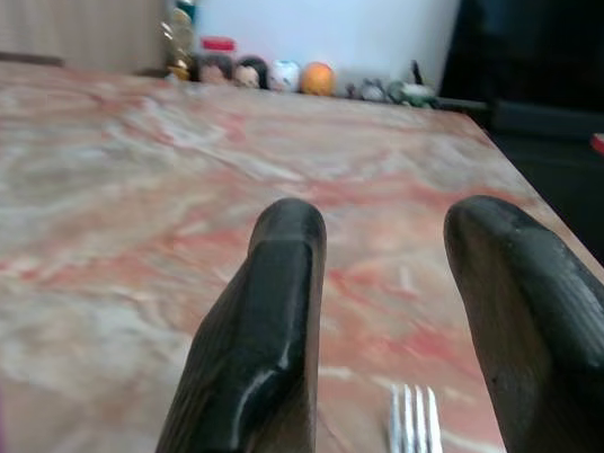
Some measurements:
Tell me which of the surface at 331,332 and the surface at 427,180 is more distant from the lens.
the surface at 427,180
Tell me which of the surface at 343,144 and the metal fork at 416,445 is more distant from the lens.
the surface at 343,144
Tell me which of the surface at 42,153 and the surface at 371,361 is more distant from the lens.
the surface at 42,153
